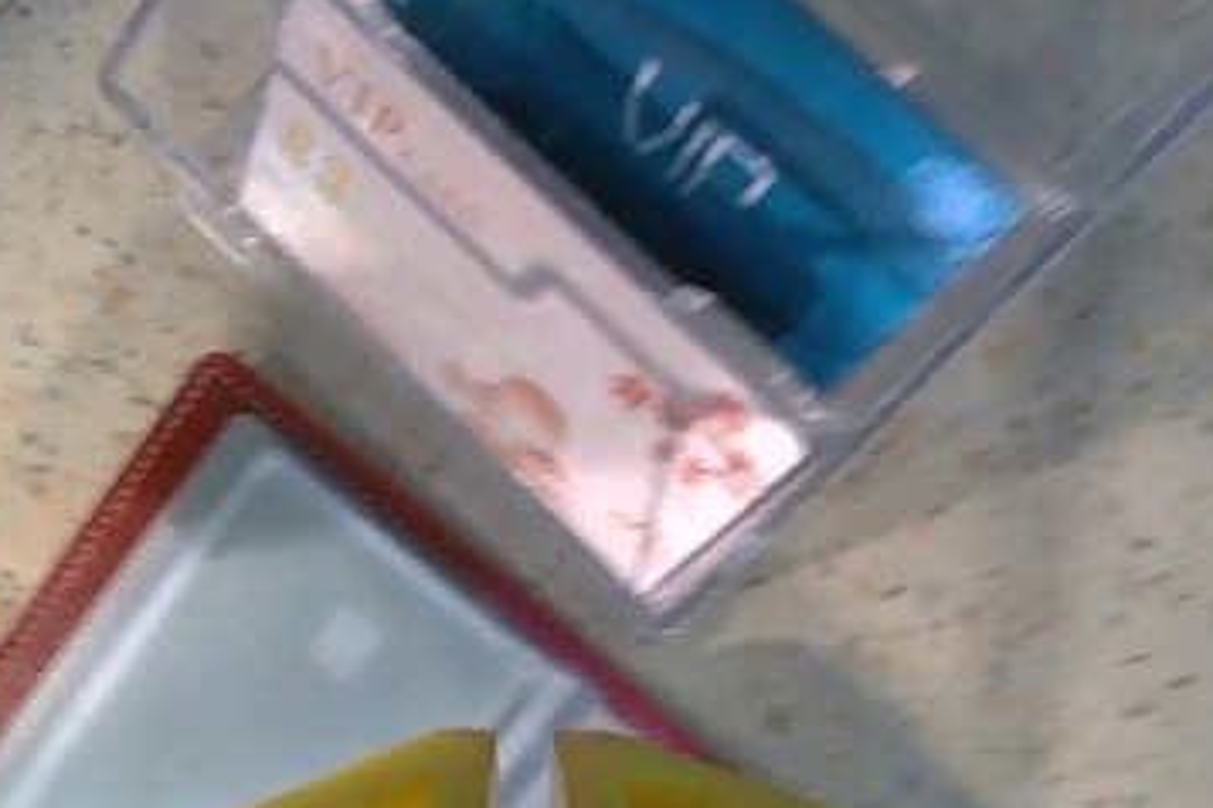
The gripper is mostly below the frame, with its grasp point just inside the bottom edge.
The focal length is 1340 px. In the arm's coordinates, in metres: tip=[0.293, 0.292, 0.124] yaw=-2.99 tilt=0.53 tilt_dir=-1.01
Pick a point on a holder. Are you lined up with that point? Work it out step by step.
Holder: pixel (249, 667)
Spot straight below the gripper: (674, 570)
Error right in the image ≈ -0.069 m
Error up in the image ≈ -0.020 m
Image right, in the arm's axes = (cos(yaw), sin(yaw)) = (cos(-2.99), sin(-2.99)) = (-0.989, -0.151)
Image up, in the arm's axes = (-sin(yaw), cos(yaw)) = (0.151, -0.989)
Move = error right × image right + error up × image up = -0.069 × (-0.989, -0.151) + (-0.020) × (0.151, -0.989) = (0.065, 0.030) m
New position = tip + move = (0.293, 0.292) + (0.065, 0.030) = (0.358, 0.322) m
Length of the move = √(0.065² + 0.030²) = 0.072 m
Lined up (within 0.02 m)? 0.072 ≥ 0.02, so no
